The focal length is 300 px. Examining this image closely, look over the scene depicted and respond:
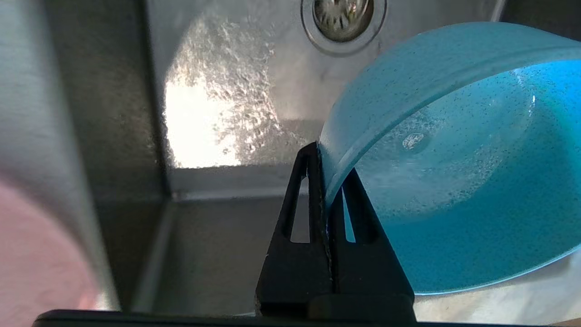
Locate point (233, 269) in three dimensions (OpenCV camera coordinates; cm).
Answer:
(-6.3, 10.8, 32.0)

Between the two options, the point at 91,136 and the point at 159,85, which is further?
the point at 159,85

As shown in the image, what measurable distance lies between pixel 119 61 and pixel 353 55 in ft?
0.936

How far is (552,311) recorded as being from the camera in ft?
1.282

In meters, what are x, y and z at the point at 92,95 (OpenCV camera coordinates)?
(-0.130, -0.048, 0.191)

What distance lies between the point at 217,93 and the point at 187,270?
21.3 centimetres

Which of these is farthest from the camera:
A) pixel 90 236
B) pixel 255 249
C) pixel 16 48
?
pixel 255 249

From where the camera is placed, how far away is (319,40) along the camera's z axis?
0.383 m

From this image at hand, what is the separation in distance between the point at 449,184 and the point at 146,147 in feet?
0.946

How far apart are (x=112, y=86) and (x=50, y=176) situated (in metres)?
0.095

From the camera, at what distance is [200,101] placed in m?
0.373

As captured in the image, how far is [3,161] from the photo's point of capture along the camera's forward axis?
15.0cm

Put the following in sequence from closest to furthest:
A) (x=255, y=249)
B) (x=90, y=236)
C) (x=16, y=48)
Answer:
(x=16, y=48) → (x=90, y=236) → (x=255, y=249)

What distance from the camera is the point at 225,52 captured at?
0.360 meters

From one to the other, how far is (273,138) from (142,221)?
7.89 inches

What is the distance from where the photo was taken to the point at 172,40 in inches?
13.39

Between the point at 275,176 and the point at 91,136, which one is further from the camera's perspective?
the point at 275,176

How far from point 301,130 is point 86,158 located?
28.9cm

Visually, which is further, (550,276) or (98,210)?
(550,276)

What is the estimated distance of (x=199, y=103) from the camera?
0.374 m

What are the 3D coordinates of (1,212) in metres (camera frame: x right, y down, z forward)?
(-0.147, 0.022, 0.149)

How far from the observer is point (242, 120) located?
39.7 centimetres

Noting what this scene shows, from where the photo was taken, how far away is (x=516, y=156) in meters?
0.144
